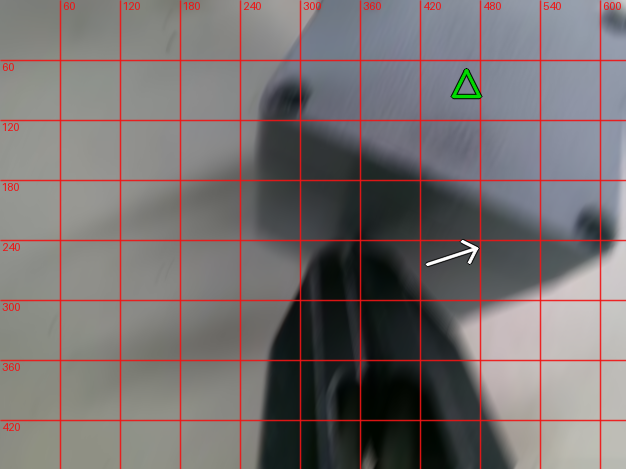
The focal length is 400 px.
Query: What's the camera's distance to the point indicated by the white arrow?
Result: 0.084 metres.
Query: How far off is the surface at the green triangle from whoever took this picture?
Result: 0.085 metres.
